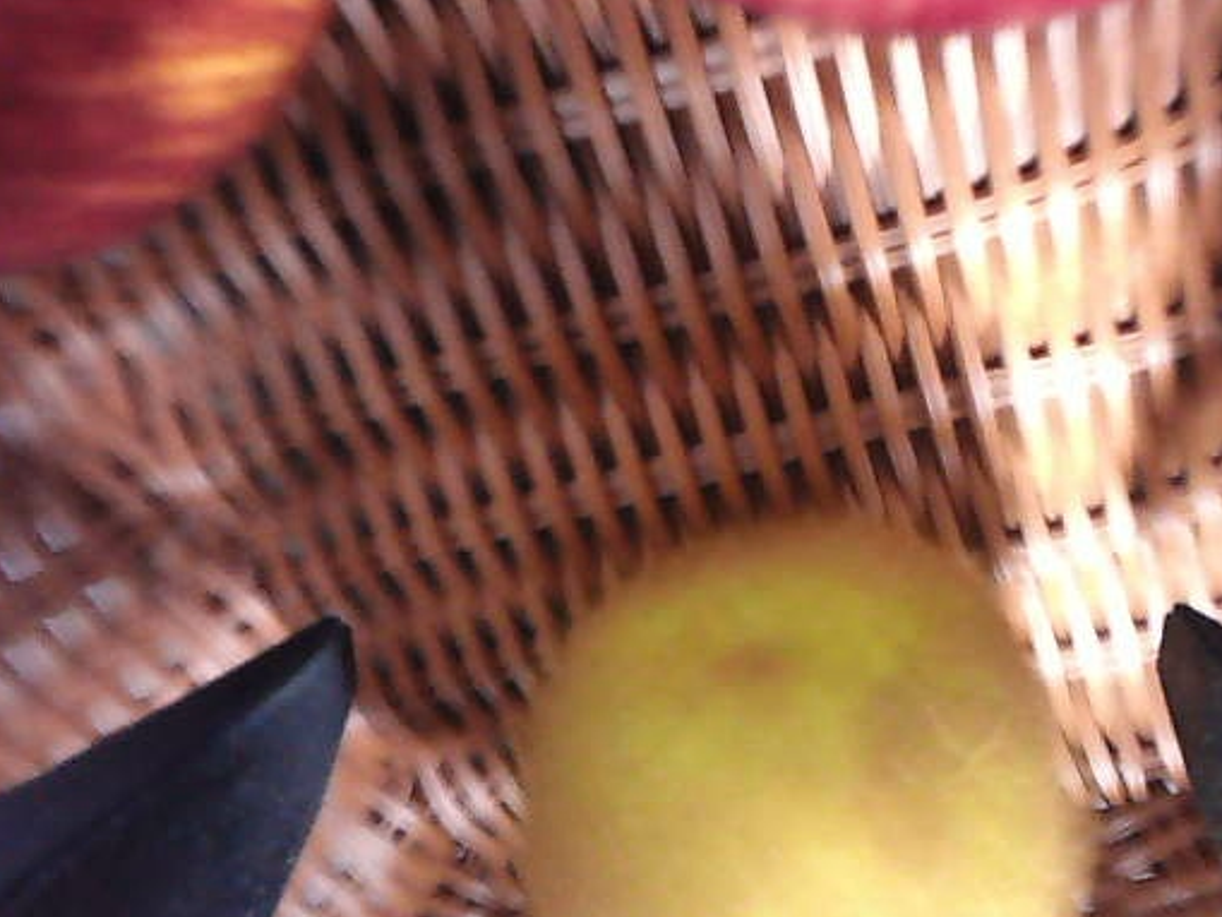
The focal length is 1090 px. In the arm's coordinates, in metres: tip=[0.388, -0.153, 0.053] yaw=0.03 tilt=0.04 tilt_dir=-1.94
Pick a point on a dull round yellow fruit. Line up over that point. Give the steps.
Dull round yellow fruit: at (805, 766)
Spot straight below the gripper: (771, 642)
Gap right in the picture ≈ 0.003 m
Gap up in the picture ≈ 0.007 m, after correcting for the viewing angle (in raw pixels, the point is below the landing spot)
Picture right, in the arm's axes = (cos(yaw), sin(yaw)) = (cos(0.03), sin(0.03)) = (1.000, 0.030)
Picture up, in the arm's axes = (-sin(yaw), cos(yaw)) = (-0.030, 1.000)
Move = gap right * picture right + gap up * picture up = 0.003 * (1.000, 0.030) + 0.007 * (-0.030, 1.000) = (0.003, 0.007) m
Goal = tip + move = (0.388, -0.153) + (0.003, 0.007) = (0.391, -0.146) m
Distance to move = sqrt(0.003^2 + 0.007^2) = 0.008 m
Lined up to begin with (within 0.02 m)? 0.008 < 0.02, so yes
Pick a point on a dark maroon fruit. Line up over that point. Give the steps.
Dark maroon fruit: at (121, 6)
Spot straight below the gripper: (771, 642)
Gap right in the picture ≈ -0.040 m
Gap up in the picture ≈ 0.070 m
Picture right, in the arm's axes = (cos(yaw), sin(yaw)) = (cos(0.03), sin(0.03)) = (1.000, 0.030)
Picture up, in the arm's axes = (-sin(yaw), cos(yaw)) = (-0.030, 1.000)
Move = gap right * picture right + gap up * picture up = -0.040 * (1.000, 0.030) + 0.070 * (-0.030, 1.000) = (-0.042, 0.069) m
Goal = tip + move = (0.388, -0.153) + (-0.042, 0.069) = (0.346, -0.084) m
Distance to move = sqrt((-0.042)^2 + 0.069^2) = 0.081 m
Lined up to begin with (within 0.02 m)? 0.081 >= 0.02, so no
